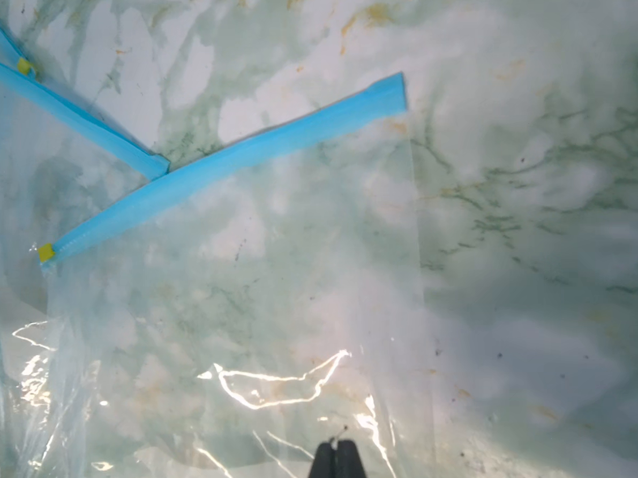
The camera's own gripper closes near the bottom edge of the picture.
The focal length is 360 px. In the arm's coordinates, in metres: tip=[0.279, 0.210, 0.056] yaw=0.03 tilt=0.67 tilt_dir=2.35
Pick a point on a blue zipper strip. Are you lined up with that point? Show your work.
Blue zipper strip: at (380, 100)
Where the gripper would land, going straight down: (387, 400)
Offset right in the image ≈ -0.003 m
Offset up in the image ≈ 0.108 m
Image right, in the arm's axes = (cos(yaw), sin(yaw)) = (cos(0.03), sin(0.03)) = (1.000, 0.030)
Image up, in the arm's axes = (-sin(yaw), cos(yaw)) = (-0.030, 1.000)
Move = offset right * image right + offset up * image up = -0.003 * (1.000, 0.030) + 0.108 * (-0.030, 1.000) = (-0.006, 0.108) m
Goal = tip + move = (0.279, 0.210) + (-0.006, 0.108) = (0.273, 0.318) m
Length of the move = sqrt((-0.006)^2 + 0.108^2) = 0.108 m
Lined up (within 0.02 m)? 0.108 >= 0.02, so no
